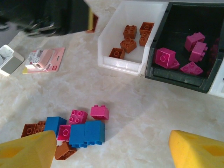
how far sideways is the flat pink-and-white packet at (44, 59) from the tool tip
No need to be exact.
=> Left by 0.21 m.
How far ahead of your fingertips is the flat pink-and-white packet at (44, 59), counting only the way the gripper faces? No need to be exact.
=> Around 0.35 m.
